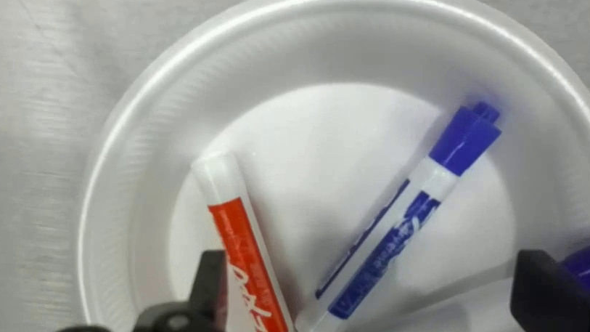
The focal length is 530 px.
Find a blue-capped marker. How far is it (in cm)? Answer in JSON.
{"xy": [470, 134], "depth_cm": 20.2}
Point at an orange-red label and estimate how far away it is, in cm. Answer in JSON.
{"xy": [231, 221], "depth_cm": 21.6}
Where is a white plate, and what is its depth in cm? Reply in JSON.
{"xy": [316, 83], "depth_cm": 22.0}
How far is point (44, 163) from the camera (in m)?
0.232
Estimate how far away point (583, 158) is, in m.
0.206
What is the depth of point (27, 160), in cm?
23.2
